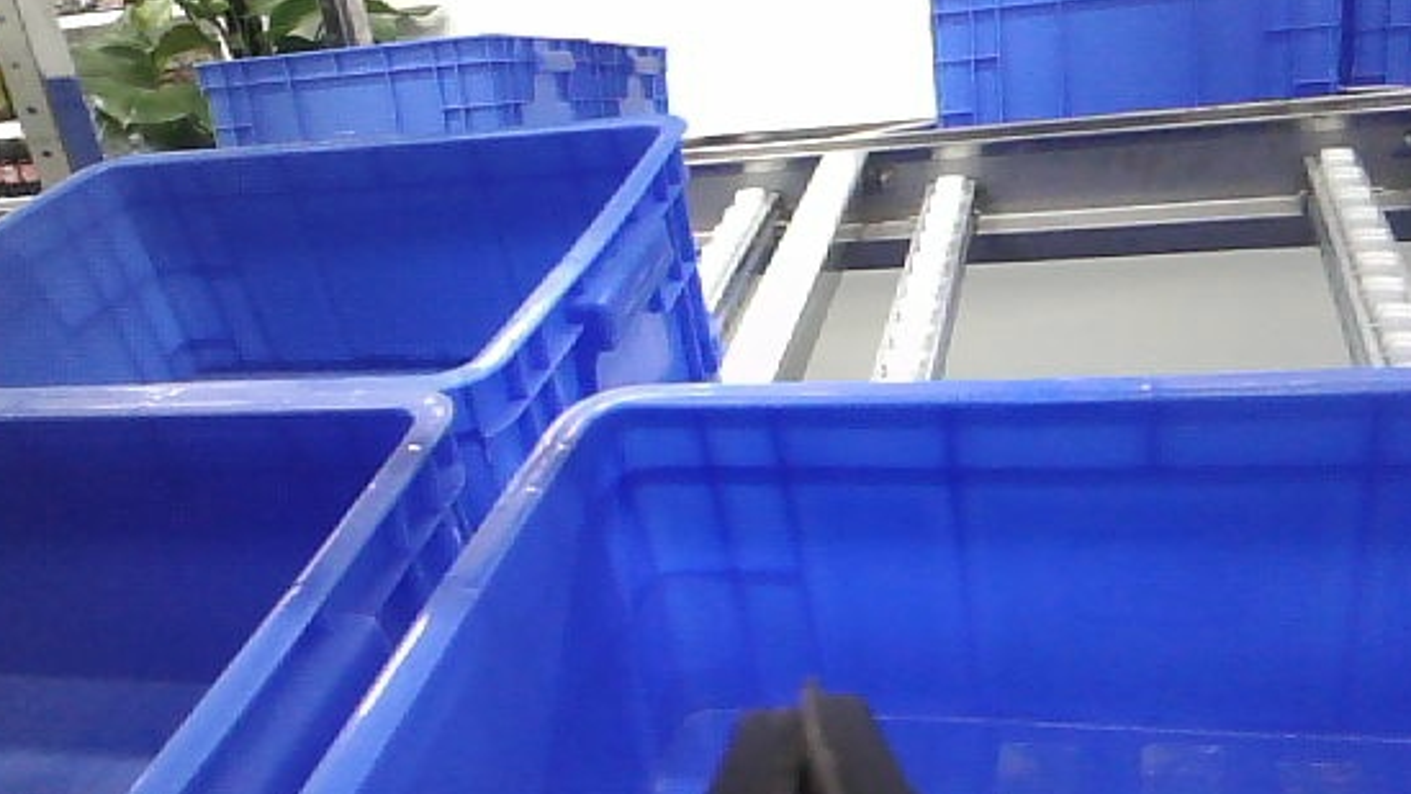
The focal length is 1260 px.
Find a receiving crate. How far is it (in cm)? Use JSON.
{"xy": [1240, 26], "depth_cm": 133.8}
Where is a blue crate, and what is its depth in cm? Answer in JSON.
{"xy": [1234, 661], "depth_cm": 48.1}
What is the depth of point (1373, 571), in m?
0.445
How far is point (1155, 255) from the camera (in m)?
1.063
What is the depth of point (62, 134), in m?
1.482
